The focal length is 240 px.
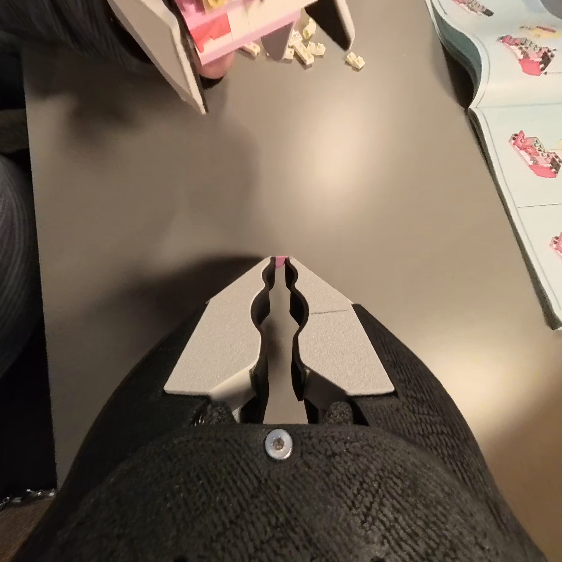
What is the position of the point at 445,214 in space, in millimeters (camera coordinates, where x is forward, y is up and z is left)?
(184, 52, -129)

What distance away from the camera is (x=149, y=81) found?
0.678 feet

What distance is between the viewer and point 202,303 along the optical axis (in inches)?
6.30

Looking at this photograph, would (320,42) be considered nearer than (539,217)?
No

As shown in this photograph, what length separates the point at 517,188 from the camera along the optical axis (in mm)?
192

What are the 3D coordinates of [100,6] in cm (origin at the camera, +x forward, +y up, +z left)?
(15.9, 18.5, 12.1)

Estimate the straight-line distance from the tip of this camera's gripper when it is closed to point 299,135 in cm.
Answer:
11.9

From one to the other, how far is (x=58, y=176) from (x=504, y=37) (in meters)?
0.388

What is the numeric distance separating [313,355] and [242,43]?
0.131m

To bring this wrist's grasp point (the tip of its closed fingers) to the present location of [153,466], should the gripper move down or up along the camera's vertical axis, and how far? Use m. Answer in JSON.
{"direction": "down", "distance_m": 0.050}

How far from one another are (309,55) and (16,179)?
29.7 centimetres

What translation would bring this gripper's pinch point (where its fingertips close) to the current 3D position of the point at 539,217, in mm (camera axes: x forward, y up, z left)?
(32, 36, -203)

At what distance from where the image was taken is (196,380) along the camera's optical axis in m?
0.067

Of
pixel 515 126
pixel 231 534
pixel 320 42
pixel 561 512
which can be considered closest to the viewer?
pixel 231 534

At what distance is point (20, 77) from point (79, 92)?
0.661 feet

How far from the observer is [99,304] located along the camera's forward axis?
157 millimetres

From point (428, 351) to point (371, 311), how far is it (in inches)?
1.76

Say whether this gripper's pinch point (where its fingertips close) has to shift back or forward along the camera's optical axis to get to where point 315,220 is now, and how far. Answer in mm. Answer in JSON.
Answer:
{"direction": "forward", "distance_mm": 26}

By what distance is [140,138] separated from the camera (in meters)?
0.192

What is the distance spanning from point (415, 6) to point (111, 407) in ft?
1.352

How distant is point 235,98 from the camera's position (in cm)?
20.6

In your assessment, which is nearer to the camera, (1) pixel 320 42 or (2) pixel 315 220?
(2) pixel 315 220

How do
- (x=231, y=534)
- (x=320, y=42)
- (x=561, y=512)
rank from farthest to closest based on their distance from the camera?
(x=320, y=42), (x=561, y=512), (x=231, y=534)

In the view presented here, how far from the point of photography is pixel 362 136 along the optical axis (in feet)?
0.658

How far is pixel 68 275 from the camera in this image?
161mm

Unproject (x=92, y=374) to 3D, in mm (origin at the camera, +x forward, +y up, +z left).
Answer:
(146, -58, 117)

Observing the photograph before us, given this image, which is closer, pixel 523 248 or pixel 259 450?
pixel 259 450
